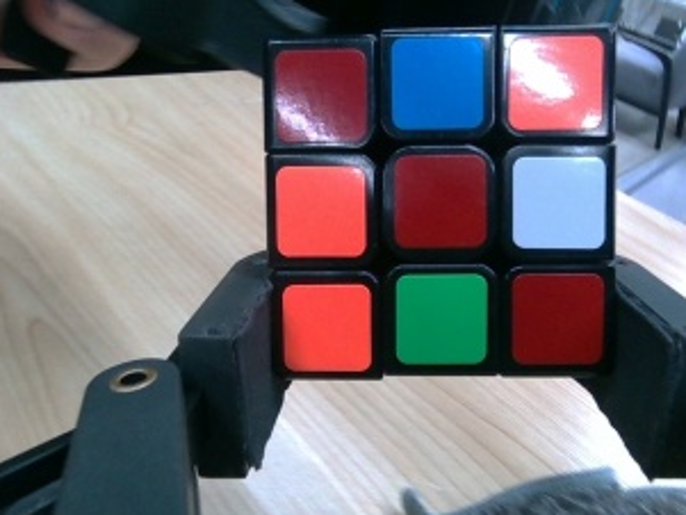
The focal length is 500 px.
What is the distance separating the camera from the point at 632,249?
36.9 cm

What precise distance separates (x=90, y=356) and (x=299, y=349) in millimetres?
162

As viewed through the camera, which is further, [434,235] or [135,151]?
[135,151]

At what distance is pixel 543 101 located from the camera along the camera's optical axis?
0.260ft

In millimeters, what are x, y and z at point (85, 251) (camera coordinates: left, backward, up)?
(130, -265, 3)

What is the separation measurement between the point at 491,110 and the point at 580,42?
1.9 cm

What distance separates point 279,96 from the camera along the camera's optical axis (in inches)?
3.39

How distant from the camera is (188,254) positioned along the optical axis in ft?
0.911

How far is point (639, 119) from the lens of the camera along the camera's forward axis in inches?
118.35

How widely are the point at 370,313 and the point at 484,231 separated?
0.024 m

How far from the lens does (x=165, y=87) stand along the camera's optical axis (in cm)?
45.6

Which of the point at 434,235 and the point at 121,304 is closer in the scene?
the point at 434,235

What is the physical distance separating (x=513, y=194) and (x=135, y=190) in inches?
11.24

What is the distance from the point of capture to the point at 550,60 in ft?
0.258

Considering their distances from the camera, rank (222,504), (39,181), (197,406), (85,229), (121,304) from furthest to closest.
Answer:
(39,181) → (85,229) → (121,304) → (222,504) → (197,406)

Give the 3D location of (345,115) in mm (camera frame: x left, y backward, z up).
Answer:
(-1, -84, 24)

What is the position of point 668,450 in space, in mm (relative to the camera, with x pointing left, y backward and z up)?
(-48, -68, -28)

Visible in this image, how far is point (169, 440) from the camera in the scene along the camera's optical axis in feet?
0.187

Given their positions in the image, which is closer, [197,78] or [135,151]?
[135,151]

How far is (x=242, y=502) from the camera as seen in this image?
0.574 feet

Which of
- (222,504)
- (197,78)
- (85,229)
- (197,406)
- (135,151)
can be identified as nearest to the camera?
(197,406)

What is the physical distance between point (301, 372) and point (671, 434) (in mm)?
58

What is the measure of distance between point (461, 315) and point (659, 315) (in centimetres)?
3.0
